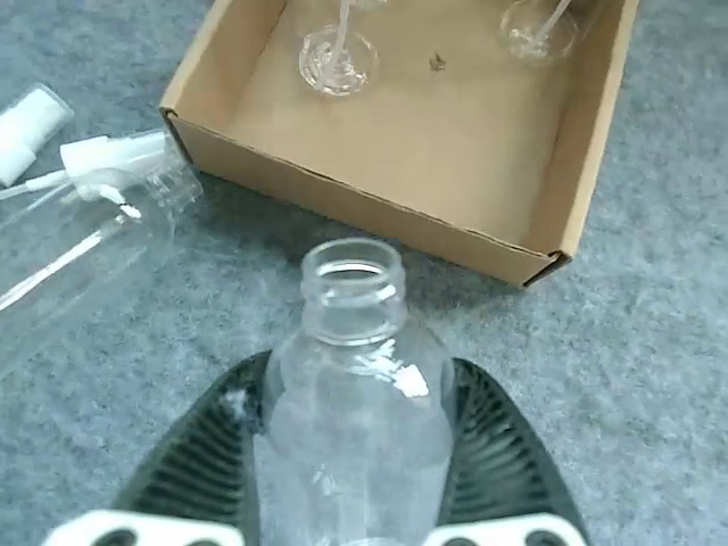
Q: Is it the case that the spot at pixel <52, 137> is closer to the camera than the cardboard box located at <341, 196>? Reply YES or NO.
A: NO
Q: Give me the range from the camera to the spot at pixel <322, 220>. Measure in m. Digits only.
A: 0.216
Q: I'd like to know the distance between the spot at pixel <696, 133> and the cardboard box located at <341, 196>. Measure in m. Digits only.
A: 0.177
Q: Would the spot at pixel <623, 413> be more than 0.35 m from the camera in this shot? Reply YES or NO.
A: NO
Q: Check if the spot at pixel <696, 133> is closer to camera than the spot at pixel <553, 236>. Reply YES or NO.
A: NO
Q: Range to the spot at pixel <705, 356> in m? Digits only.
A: 0.210
